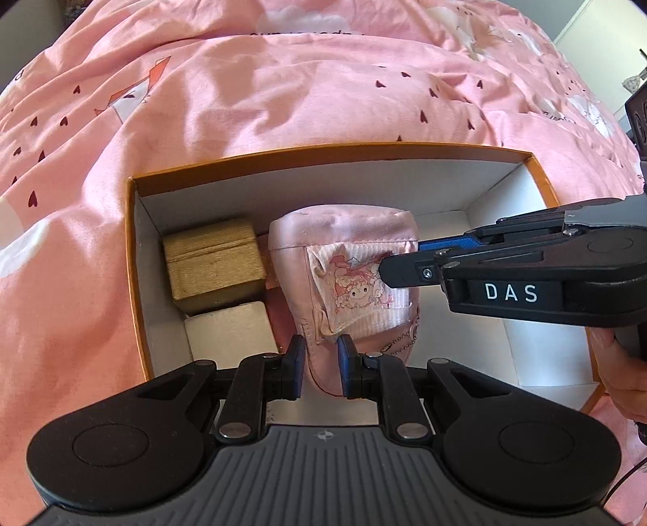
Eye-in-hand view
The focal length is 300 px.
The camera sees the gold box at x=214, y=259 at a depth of 17.4 centimeters.
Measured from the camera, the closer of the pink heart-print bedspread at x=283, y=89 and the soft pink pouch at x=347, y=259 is the soft pink pouch.
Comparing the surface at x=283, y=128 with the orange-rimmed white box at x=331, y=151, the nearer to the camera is the orange-rimmed white box at x=331, y=151.
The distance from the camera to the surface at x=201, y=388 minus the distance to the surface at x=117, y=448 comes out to 3.3 centimeters.
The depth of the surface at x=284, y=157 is 14.7 centimeters.
